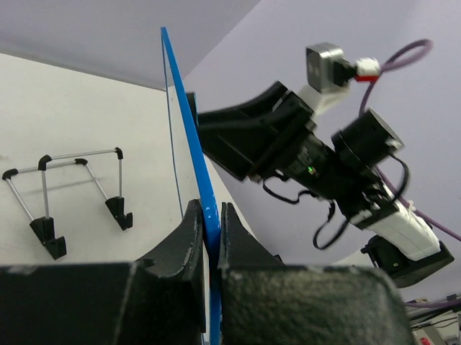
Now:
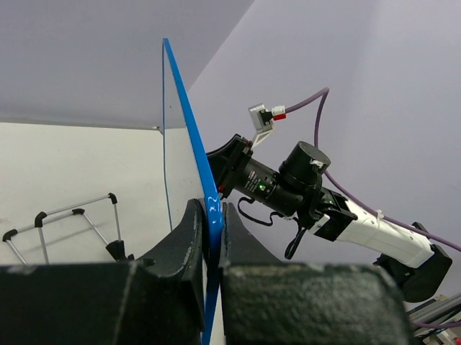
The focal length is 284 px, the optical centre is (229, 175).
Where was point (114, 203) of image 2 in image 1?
[120, 158]
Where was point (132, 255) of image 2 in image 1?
[130, 214]
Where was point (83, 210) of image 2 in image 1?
[86, 161]
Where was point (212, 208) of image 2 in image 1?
moved
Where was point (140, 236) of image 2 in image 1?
[141, 196]
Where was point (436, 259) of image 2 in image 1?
moved
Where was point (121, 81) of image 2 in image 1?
[140, 33]
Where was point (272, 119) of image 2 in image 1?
moved
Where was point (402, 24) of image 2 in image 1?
[445, 18]
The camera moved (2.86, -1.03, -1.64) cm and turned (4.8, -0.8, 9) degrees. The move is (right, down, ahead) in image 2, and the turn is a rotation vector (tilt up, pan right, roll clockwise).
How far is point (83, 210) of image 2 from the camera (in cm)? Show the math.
Same point in image 1: (86, 161)
Lens distortion: small
With the camera's turn undone = (86, 161) rotated by (-4.8, 0.8, -9) degrees = (92, 207)
Parallax in x = 92 − 83 = 9 px, too small to triangulate
Estimated depth ≈ 60.7 cm
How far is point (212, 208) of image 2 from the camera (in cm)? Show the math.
Same point in image 1: it moved, so can't triangulate
Estimated depth ≈ 11.5 cm
